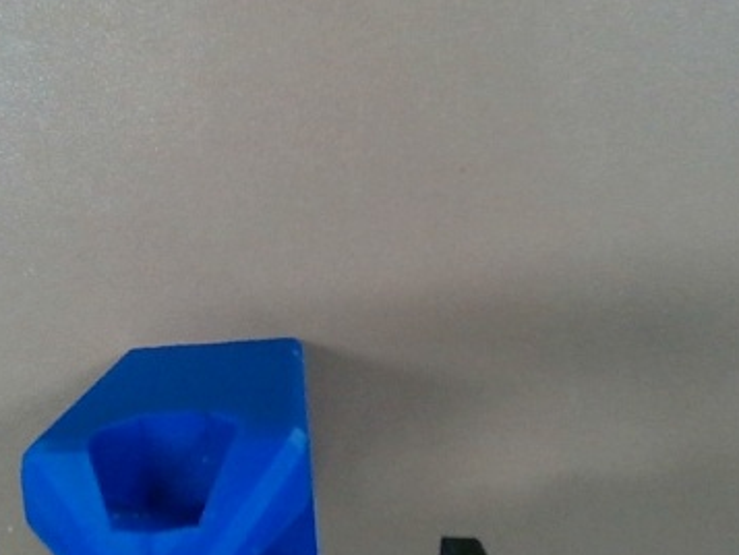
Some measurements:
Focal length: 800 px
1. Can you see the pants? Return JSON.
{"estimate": false}
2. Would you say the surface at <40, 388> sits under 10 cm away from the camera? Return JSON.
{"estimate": false}
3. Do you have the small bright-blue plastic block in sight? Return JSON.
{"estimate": true}
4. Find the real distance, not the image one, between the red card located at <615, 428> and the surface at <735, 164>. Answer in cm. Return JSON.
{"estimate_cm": null}
